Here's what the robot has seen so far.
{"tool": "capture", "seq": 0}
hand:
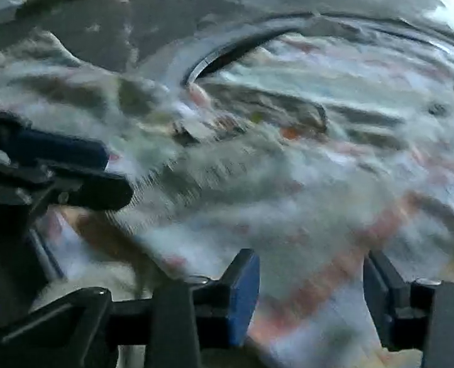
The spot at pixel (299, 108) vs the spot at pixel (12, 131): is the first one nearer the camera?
no
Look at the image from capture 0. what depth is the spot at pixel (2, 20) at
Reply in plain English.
Seen from the camera, the spot at pixel (2, 20) lies at a depth of 22.5 inches.
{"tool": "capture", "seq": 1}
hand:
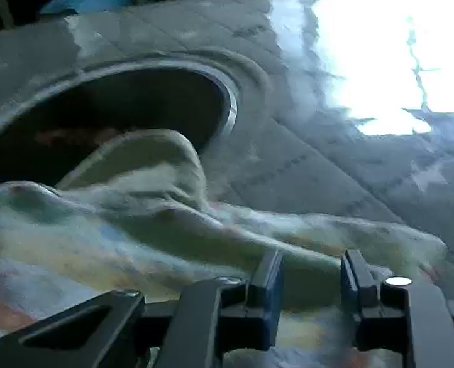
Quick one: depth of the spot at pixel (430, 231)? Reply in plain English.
The spot at pixel (430, 231) appears at a camera distance of 7.7 inches.
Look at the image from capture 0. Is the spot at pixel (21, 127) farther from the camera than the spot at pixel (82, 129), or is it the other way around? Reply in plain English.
Of the spot at pixel (21, 127) and the spot at pixel (82, 129), the one sitting further away is the spot at pixel (82, 129).
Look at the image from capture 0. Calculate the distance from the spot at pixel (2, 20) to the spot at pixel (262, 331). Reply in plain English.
The spot at pixel (262, 331) lies at a distance from the spot at pixel (2, 20) of about 23.4 inches.
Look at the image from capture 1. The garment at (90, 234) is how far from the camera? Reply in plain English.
Along the camera's viewing axis, the garment at (90, 234) is 8.6 inches out.
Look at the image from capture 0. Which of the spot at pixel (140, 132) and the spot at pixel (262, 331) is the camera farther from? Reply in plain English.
Of the spot at pixel (140, 132) and the spot at pixel (262, 331), the one farther from the camera is the spot at pixel (140, 132).
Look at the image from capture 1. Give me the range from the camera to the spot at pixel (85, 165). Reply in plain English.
The distance from the camera to the spot at pixel (85, 165) is 11.2 inches.
